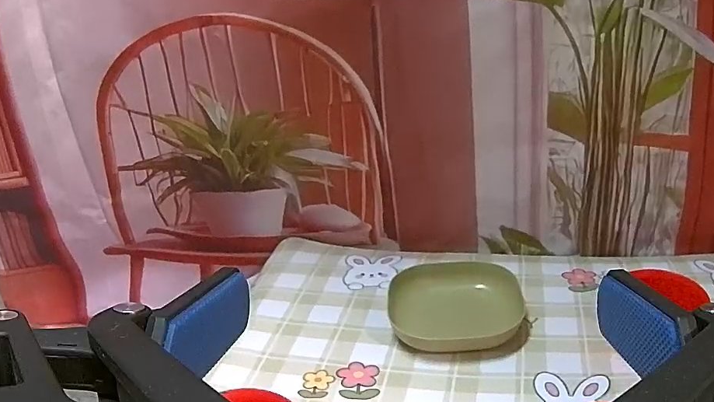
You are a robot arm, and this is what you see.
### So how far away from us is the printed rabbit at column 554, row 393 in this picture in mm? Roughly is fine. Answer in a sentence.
The distance between the lens and the printed rabbit at column 554, row 393 is 501 millimeters.

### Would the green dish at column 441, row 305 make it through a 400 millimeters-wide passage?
Yes

